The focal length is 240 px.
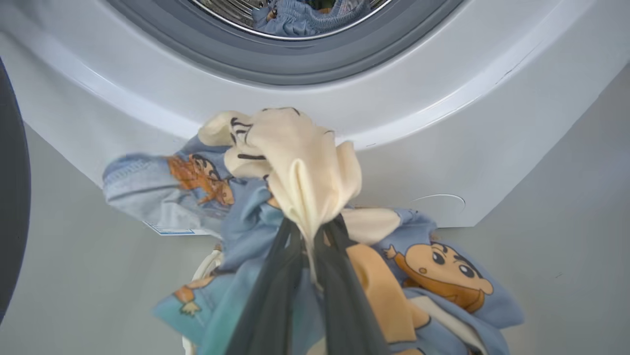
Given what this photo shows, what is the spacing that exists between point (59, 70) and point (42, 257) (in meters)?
0.46

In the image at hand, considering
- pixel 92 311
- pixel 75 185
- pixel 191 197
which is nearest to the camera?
pixel 191 197

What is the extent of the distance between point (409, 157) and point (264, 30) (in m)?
0.21

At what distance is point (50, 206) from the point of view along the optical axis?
502mm

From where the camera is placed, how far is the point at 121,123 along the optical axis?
0.717 feet

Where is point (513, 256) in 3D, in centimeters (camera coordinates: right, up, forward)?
(33.0, -13.8, 38.0)

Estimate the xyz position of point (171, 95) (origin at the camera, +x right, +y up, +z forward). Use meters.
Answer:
(-0.127, 0.069, 0.214)

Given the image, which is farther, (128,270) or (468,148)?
(128,270)

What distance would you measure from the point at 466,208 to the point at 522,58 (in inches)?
9.04

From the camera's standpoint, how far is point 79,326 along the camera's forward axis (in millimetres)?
353

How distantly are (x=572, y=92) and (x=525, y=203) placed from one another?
0.33m

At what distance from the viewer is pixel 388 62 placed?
197 millimetres

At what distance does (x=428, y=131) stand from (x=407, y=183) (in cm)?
8.6

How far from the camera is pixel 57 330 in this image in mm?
350

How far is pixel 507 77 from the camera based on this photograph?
0.19 metres

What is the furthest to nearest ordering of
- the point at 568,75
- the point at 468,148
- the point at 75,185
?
the point at 75,185, the point at 468,148, the point at 568,75

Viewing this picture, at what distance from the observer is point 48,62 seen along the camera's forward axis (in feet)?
0.59

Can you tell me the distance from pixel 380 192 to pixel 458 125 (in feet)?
0.40

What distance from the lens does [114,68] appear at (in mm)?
191

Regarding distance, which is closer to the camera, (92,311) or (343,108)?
(343,108)

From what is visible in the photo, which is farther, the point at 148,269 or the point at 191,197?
the point at 148,269

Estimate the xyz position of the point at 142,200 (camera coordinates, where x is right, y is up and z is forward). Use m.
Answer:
(-0.094, -0.016, 0.132)

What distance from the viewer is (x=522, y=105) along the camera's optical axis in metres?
0.21
